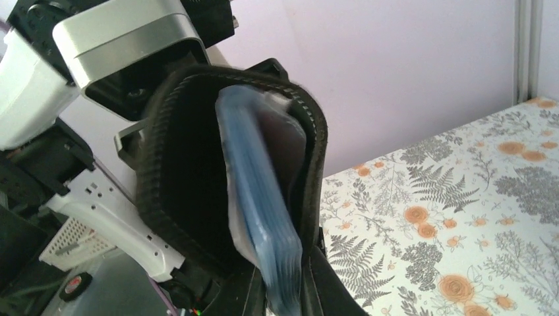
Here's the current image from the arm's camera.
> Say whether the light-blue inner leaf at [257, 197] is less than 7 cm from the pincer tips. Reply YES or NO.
YES
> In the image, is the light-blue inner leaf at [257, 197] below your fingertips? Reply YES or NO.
NO
